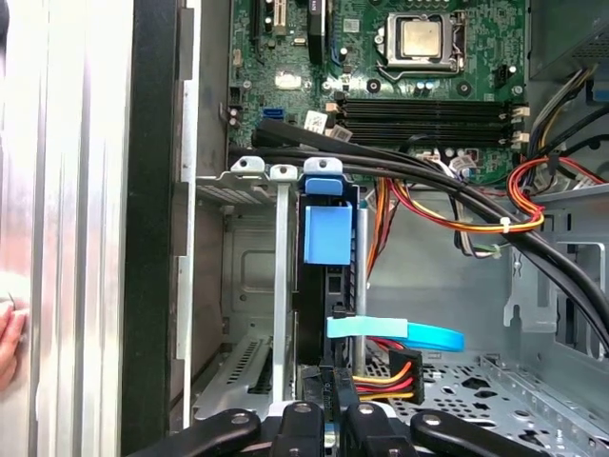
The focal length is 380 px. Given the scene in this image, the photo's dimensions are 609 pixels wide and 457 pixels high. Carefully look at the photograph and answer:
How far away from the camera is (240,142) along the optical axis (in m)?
0.311

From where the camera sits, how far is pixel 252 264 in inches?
12.71

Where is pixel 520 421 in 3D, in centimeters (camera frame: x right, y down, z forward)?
(12.6, 11.0, 21.7)

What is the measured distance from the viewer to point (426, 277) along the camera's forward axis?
0.324 meters

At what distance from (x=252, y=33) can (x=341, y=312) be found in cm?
25.0

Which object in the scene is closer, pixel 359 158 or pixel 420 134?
pixel 359 158

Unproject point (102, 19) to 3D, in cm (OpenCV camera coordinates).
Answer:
(-18.1, -19.2, 33.3)

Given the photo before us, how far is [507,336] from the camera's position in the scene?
0.319 metres

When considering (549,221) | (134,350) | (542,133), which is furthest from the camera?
(542,133)

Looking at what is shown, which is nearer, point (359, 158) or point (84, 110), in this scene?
point (359, 158)

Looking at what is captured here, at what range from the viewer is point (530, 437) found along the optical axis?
200mm

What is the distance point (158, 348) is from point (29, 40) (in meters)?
0.342

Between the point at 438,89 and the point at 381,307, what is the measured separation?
18.8 centimetres

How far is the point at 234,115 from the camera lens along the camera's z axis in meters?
0.308

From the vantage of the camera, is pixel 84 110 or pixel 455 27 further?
pixel 84 110

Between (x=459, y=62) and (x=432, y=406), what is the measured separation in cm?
26.4

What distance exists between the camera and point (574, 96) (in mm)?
294

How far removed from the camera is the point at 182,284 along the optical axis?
0.161 m

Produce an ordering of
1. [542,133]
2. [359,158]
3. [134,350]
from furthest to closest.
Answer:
[542,133]
[359,158]
[134,350]

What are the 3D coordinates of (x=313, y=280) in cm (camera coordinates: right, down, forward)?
(0.4, 2.2, 17.3)

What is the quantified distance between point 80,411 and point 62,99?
0.279 metres

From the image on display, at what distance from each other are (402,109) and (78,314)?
0.328m

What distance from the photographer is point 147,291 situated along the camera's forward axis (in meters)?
0.154
